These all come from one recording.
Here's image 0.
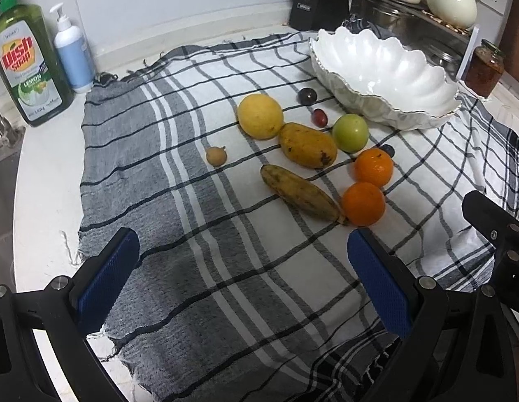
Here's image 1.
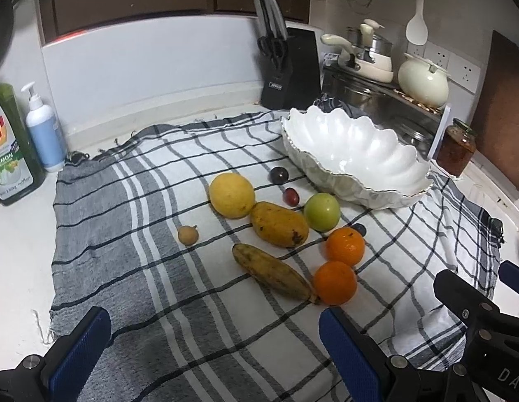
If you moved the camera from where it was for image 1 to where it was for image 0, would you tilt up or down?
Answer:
down
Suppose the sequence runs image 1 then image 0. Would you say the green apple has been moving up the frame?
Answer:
yes
